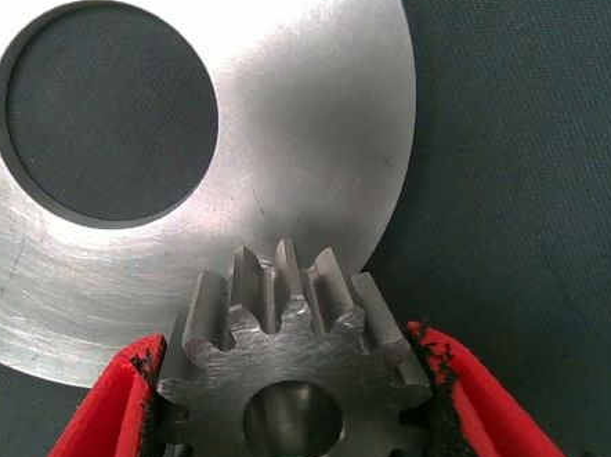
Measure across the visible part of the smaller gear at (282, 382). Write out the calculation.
Actual size ~ 4.0 cm
Endpoints: (159, 386), (427, 379)
Size in pixels = sqrt((427 - 159)**2 + (386 - 379)**2) = 268 px
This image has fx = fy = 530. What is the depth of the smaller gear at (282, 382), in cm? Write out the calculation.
Depth = focal length * actual size / size in pixels = 530 * 4.0 / 268 = 7.9 cm
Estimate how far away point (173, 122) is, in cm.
12.3
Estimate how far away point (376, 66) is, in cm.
11.5
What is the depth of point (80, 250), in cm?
12.5
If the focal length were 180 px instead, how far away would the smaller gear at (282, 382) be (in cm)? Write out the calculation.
Depth = focal length * actual size / size in pixels = 180 * 4.0 / 268 = 2.7 cm
